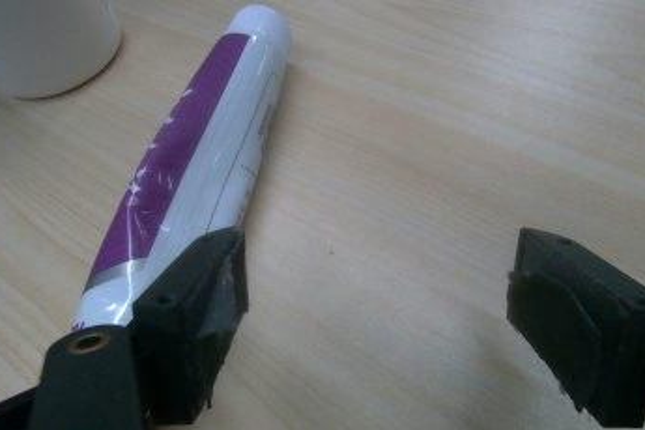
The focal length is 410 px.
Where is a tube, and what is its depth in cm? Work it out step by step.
Location: (191, 182)
Edges: (144, 155), (246, 206)
Span in pixels = √((246 - 144)² + (206 - 155)²) = 114 px
Actual span ≈ 3.6 cm
Distance from the camera = focal length · actual span / span in pixels = 410 · 3.6 / 114 = 12.9 cm
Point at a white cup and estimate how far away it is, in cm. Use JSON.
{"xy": [28, 47], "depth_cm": 17.5}
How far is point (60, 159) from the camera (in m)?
0.18
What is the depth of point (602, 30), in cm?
17.7
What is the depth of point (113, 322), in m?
0.10
